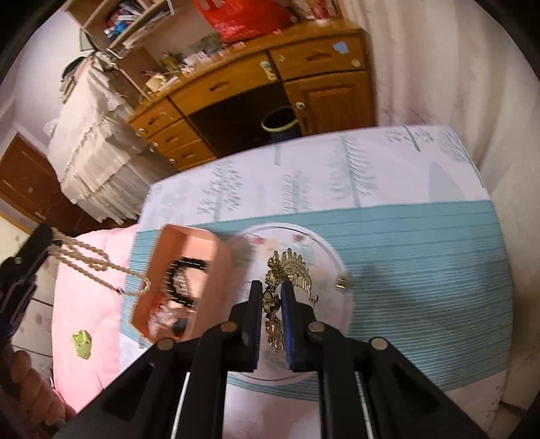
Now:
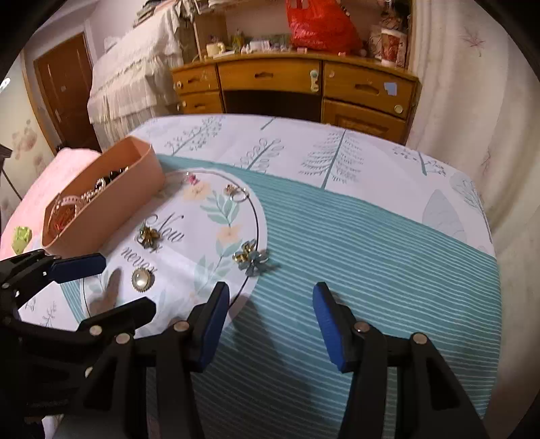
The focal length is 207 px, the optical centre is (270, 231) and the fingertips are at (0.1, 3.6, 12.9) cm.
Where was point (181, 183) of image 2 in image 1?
[249, 246]
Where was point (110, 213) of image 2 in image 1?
[212, 298]
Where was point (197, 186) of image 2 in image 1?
[267, 244]
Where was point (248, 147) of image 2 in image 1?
[279, 189]
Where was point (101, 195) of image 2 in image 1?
[205, 289]
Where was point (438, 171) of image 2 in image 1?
[426, 139]
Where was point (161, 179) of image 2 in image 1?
[230, 250]
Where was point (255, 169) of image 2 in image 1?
[302, 210]
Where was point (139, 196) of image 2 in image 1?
[224, 272]
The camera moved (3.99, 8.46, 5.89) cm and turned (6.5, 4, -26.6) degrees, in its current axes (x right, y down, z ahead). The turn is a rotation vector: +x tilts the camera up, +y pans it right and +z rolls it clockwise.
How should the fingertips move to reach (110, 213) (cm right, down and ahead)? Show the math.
Same point in image 1: (212, 298)
Lens distortion: too large to triangulate
Estimated depth ≈ 16.6 cm
Right of the camera ≈ -16.5 cm
Down from the camera ≈ -1.9 cm
From the fingertips = (right, down, depth) - fingertips = (-16.5, -1.9, 16.6) - (0.1, 3.6, 12.9) = (-16.6, -5.5, 3.7) cm
Would the fingertips close on that exact spot? no
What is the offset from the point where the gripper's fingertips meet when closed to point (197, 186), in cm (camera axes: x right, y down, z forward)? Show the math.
Same point in image 1: (267, 244)
Lens distortion: small
With the camera's turn undone = (267, 244) rotated by (-6.5, -4, 26.6) degrees = (242, 261)
Disparity in y = 261 - 186 = 75 px
Pixels from centre = 261 - 231 = 30 px
Depth = (focal length * move down - pixels from centre * move ahead) / disparity = (207 * 8.46 - 30 * 5.89) / 75 = (1751.22 - 176.7) / 75 = 1574.52 / 75 = 21.0 cm
Right of the camera ≈ -7.9 cm
Down from the camera ≈ -4.9 cm
From the fingertips = (right, down, depth) - fingertips = (-7.9, -4.9, 21.0) - (0.1, 3.6, 12.9) = (-8.0, -8.5, 8.1) cm
Would the fingertips close on that exact spot? no
